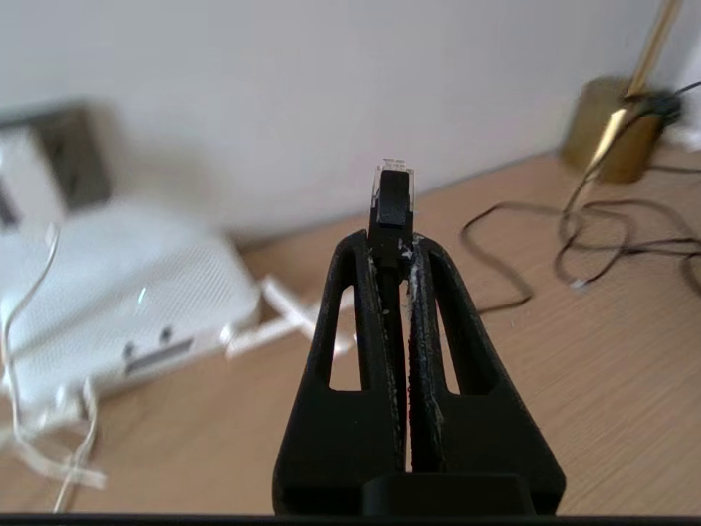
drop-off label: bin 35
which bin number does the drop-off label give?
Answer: The label gives bin 35.
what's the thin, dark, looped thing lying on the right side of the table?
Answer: It's a black cable.
Let me know the depth of the surface at <542, 365>. Answer in m.
Answer: Around 0.46 m
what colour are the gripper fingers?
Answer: Black
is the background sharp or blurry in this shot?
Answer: The background is blurry.
